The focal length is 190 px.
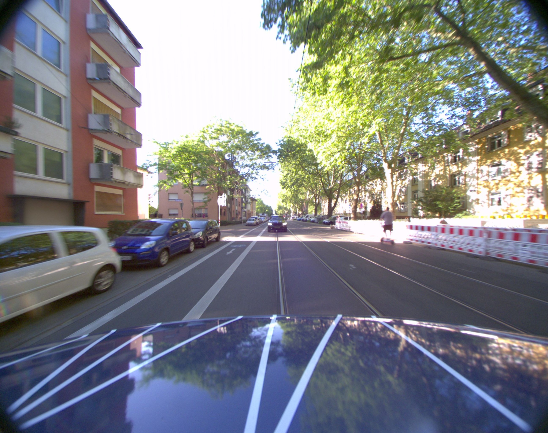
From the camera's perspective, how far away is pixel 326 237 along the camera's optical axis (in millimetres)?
15444

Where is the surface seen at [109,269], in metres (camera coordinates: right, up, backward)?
(-3.72, -1.14, -4.33)

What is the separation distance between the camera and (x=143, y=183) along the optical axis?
13.4m

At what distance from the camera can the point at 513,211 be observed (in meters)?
18.1

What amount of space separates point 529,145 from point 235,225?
35384mm

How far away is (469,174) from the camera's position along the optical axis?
22.0 metres

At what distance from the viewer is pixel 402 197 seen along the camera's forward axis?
1360 inches

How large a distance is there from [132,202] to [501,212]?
3310 cm

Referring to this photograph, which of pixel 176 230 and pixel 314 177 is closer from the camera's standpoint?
pixel 176 230

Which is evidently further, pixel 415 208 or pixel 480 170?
pixel 415 208

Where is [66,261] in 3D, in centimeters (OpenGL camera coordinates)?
(-394, -81, -365)

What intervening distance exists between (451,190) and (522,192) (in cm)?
774

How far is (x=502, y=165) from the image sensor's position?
18819 mm

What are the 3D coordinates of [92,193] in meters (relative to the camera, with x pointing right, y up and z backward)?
(-10.35, 1.40, -10.90)

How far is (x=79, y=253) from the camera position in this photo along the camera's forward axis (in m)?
3.94

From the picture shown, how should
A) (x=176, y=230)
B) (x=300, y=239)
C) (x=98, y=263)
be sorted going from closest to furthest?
(x=98, y=263) → (x=176, y=230) → (x=300, y=239)

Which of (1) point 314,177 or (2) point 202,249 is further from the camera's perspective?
(1) point 314,177

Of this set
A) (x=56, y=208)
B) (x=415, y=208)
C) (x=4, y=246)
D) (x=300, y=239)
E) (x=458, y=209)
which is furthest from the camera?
(x=415, y=208)

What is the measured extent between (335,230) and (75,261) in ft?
72.3

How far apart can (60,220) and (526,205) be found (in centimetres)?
3410

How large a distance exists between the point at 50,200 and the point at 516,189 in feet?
112

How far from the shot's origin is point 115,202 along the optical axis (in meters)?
12.6

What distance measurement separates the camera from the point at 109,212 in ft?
39.6
